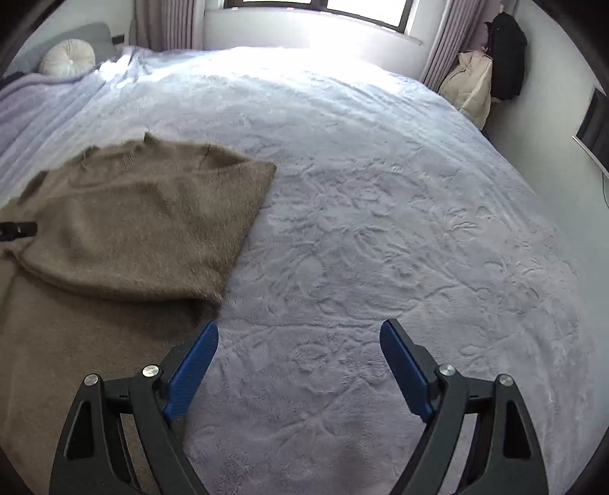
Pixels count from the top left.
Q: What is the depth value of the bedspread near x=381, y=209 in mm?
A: approximately 212 mm
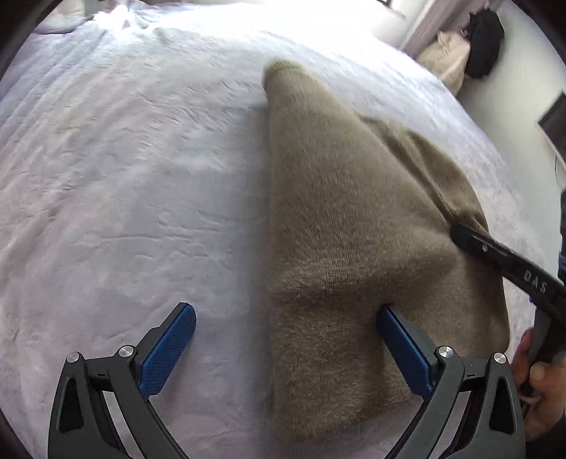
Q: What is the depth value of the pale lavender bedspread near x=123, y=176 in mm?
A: approximately 126 mm
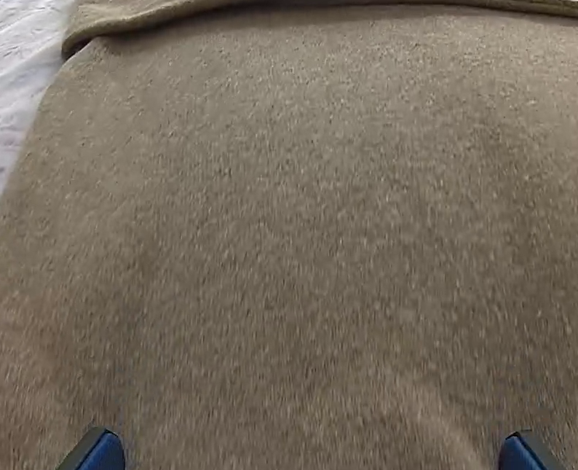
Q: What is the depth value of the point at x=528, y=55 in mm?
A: approximately 196 mm
